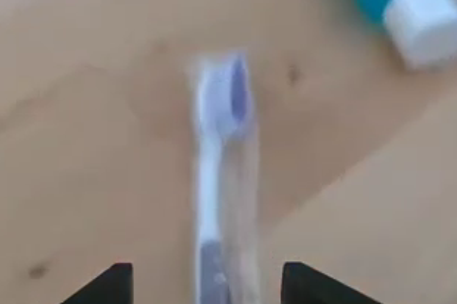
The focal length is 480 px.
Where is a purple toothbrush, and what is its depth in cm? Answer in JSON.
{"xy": [219, 244], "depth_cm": 13.9}
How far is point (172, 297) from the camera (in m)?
0.133
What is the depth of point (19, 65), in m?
0.178
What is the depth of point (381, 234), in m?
0.138
